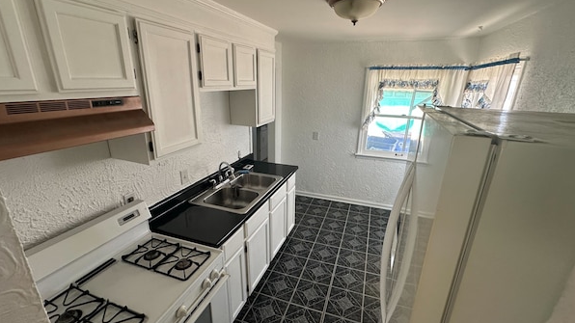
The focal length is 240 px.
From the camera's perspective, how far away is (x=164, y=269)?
129cm

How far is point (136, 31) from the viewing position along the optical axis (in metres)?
1.17

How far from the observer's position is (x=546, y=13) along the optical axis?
157cm

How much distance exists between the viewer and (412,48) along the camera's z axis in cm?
296

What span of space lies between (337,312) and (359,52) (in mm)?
2959

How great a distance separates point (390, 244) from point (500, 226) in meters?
0.65

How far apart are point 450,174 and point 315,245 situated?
245cm

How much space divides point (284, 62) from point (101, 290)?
10.5 feet

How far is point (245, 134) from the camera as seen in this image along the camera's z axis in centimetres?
278

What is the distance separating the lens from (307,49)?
335 cm

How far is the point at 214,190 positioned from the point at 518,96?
252 cm

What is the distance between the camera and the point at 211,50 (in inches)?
65.0

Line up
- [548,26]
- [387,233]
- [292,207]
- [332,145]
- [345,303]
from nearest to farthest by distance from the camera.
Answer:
[387,233]
[548,26]
[345,303]
[292,207]
[332,145]

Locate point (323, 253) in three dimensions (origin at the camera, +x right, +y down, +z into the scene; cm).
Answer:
(40, 101, 268)

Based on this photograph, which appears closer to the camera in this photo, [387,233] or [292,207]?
[387,233]

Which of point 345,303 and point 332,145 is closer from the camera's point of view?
point 345,303

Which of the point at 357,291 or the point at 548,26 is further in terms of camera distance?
the point at 357,291

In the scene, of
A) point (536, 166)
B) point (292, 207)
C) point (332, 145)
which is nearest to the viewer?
point (536, 166)

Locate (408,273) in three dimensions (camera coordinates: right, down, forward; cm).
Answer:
(38, 35, 75)

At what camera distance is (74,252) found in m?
1.19

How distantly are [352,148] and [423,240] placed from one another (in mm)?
2995

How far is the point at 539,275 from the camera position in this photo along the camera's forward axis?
50 centimetres

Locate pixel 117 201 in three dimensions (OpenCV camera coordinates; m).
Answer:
(-1.02, 0.24, 1.47)
